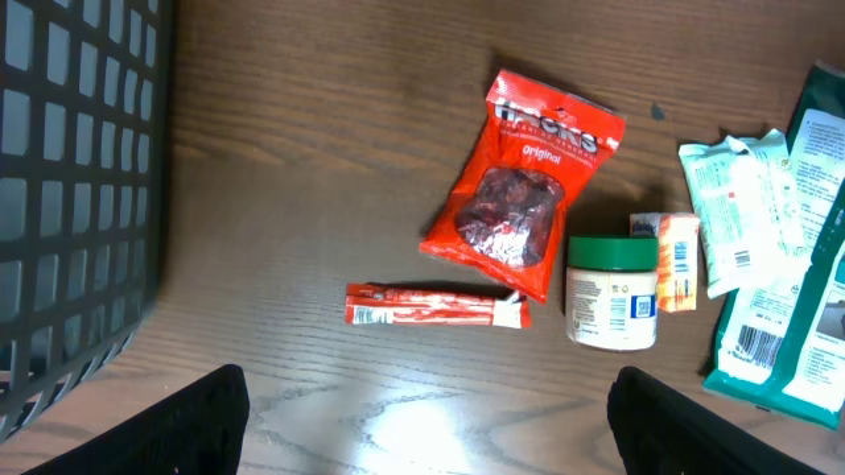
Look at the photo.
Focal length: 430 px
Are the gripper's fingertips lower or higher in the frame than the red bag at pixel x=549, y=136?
The gripper's fingertips are lower in the frame.
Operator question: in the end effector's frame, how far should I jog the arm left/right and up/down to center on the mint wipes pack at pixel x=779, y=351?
Move the gripper 31.2 centimetres to the right and 18.3 centimetres down.
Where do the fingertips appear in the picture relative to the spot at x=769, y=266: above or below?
In the picture, the fingertips are below the spot at x=769, y=266.
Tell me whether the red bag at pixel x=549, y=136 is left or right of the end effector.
Confirmed: right.
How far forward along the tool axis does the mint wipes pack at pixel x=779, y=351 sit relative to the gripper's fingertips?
Roughly 22.2 centimetres.
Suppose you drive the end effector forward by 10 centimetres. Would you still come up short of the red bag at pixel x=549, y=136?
Yes.
